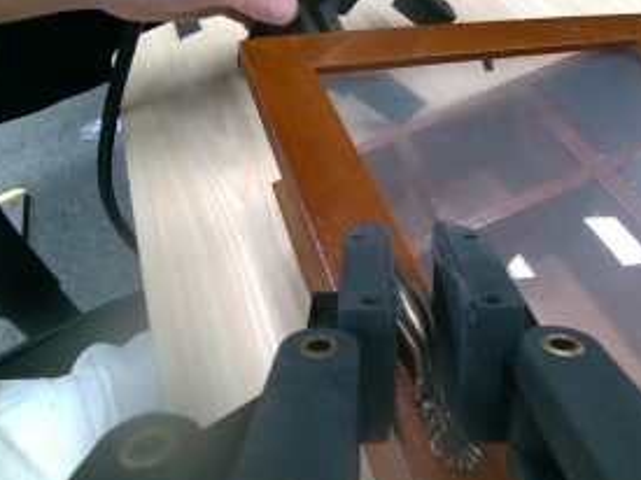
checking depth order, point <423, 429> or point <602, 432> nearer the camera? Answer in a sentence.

Point <602, 432> is closest.

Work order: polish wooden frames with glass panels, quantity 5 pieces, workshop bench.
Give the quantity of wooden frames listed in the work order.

5 pieces

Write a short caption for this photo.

Gripper at the handle of a glass-paneled wooden case

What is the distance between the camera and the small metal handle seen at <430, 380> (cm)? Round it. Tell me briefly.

Maybe 9 centimetres.

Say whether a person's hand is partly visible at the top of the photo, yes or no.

Yes

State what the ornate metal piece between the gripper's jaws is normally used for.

Pulling something open

